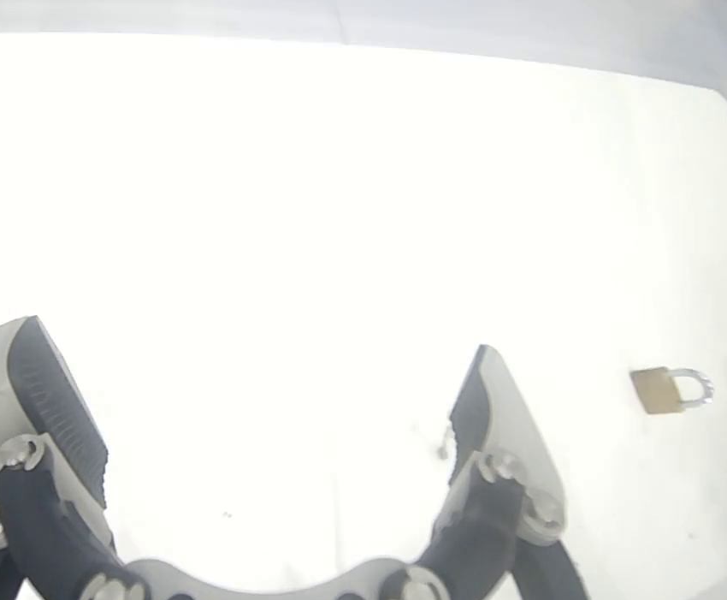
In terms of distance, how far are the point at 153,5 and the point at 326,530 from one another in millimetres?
1414

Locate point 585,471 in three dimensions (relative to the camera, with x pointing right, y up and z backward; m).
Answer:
(0.200, -0.154, -0.395)

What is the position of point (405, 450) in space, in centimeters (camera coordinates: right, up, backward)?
(3.4, -11.9, -32.9)

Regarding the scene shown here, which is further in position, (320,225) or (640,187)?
(640,187)

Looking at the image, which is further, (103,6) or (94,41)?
(103,6)

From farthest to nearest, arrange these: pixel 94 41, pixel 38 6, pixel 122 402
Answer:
pixel 38 6 > pixel 94 41 > pixel 122 402

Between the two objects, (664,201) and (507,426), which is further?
(664,201)

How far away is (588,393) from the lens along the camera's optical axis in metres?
0.42

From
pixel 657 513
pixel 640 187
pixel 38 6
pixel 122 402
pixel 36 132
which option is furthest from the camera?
pixel 38 6

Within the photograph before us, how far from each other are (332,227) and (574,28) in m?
1.99

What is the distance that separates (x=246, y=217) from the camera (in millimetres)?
328

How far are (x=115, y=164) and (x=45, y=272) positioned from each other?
0.10m

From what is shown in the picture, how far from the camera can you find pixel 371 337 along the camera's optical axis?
0.34 metres

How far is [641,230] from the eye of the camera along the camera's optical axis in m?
0.52

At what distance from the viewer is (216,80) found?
0.35 m

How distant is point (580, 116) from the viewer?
1.754ft

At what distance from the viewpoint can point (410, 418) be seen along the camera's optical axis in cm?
33.8

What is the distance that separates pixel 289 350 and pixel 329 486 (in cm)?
10.6

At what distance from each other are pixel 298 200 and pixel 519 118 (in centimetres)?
28.7

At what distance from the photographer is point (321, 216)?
1.172ft

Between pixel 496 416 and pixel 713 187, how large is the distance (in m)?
0.69

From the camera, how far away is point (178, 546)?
0.24 meters

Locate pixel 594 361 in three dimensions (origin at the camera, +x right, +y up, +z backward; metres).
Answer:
(0.223, -0.060, -0.437)
